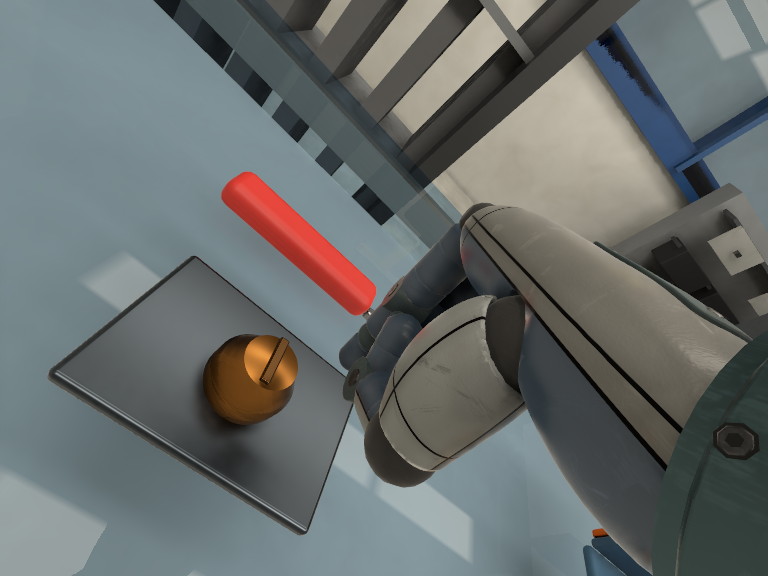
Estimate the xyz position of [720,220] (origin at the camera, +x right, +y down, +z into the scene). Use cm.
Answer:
(252.5, -50.7, 283.6)

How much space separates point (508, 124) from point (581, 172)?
77.9cm

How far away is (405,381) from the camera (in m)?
0.09

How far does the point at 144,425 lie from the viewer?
154 millimetres

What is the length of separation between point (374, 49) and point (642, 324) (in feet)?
12.07

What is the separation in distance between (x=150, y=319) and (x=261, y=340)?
52mm

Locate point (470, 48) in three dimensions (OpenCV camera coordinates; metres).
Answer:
(0.685, -1.897, 2.993)

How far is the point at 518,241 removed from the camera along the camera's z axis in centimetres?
9.4

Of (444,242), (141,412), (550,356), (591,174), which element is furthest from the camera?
(591,174)

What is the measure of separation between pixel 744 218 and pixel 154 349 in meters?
3.85

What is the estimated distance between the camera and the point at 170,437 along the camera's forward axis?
158mm

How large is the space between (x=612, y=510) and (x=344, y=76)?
4.093 feet

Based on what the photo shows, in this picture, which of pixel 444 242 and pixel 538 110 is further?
pixel 538 110

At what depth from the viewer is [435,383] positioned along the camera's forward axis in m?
0.09

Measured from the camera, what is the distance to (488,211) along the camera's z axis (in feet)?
0.38

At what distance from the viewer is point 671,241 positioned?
2.96 m

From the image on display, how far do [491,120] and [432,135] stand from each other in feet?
0.60

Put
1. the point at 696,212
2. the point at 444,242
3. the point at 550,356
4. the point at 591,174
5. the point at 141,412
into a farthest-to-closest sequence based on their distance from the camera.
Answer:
the point at 591,174 > the point at 696,212 > the point at 141,412 > the point at 444,242 > the point at 550,356

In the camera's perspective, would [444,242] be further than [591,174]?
No

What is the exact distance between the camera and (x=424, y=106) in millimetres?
3313

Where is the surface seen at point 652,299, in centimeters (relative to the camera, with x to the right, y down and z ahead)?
(4.7, 0.2, 6.6)

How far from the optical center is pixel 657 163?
10.348ft

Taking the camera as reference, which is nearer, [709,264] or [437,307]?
[437,307]
